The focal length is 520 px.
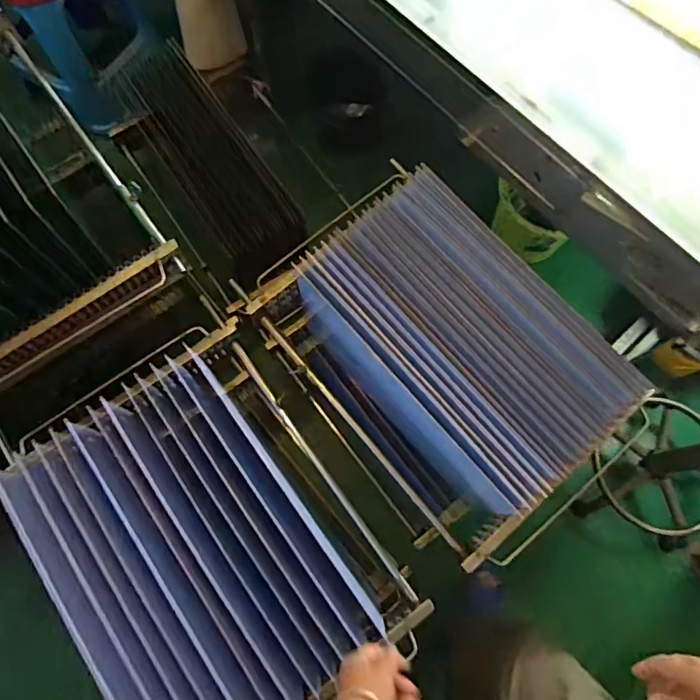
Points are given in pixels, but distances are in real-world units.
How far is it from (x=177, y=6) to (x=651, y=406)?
1.546 m

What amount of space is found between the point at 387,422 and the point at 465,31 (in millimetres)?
694

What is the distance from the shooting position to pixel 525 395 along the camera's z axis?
747 mm

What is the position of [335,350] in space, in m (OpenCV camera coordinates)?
(-0.030, 0.001, 1.041)

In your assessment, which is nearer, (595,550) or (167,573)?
(167,573)

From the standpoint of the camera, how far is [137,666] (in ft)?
2.054

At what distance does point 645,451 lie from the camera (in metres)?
1.245

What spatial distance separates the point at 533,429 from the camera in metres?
0.734

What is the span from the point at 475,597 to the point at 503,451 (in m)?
0.514

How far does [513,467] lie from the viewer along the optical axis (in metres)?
0.722

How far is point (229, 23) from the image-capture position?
54.09 inches

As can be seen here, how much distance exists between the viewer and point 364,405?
3.384 ft

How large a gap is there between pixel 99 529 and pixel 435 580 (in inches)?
26.64

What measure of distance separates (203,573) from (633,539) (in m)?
1.055

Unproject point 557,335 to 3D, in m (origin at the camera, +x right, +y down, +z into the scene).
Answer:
(0.306, -0.022, 0.773)

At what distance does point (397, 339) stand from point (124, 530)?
1.484ft

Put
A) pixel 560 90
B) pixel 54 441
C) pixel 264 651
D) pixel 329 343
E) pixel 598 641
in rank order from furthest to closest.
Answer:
pixel 598 641 > pixel 329 343 > pixel 560 90 > pixel 54 441 > pixel 264 651

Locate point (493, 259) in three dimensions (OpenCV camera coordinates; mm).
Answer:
(218, -137, 792)

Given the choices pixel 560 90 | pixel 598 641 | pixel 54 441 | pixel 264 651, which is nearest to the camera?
pixel 264 651

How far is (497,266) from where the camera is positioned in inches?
31.07

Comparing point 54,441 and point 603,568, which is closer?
point 54,441

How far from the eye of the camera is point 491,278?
2.580ft

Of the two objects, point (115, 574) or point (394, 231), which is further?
point (394, 231)
